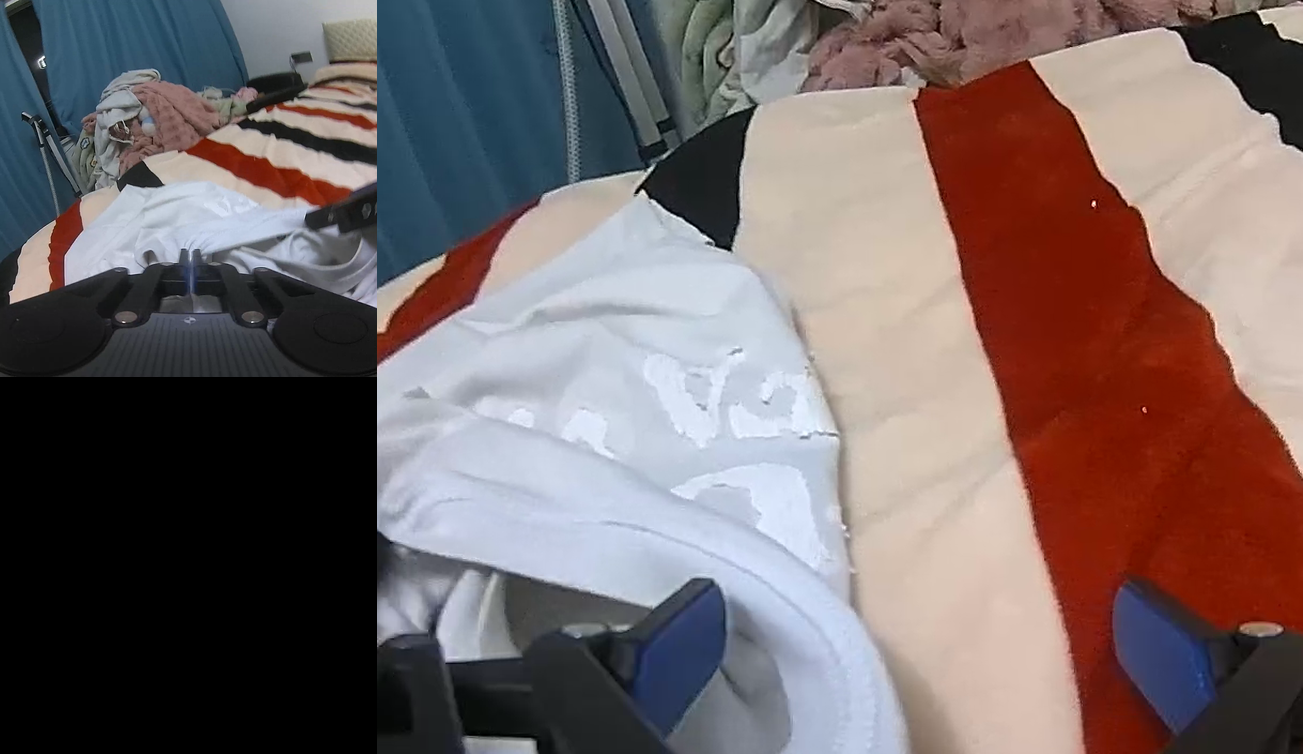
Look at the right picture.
Query: The surface at column 925, row 32 closer than 200 cm to the lens?
Result: yes
Query: The metal stand at column 608, row 22 closer than 90 cm to the lens?
Result: no
Query: The surface at column 673, row 108 closer than 200 cm to the lens?
Result: yes
Query: The surface at column 902, row 582 closer than 30 cm to the lens?
Result: yes
Query: The surface at column 1114, row 459 closer than 10 cm to the lens?
Result: no
Query: The surface at column 691, row 37 closer than 80 cm to the lens?
Result: no
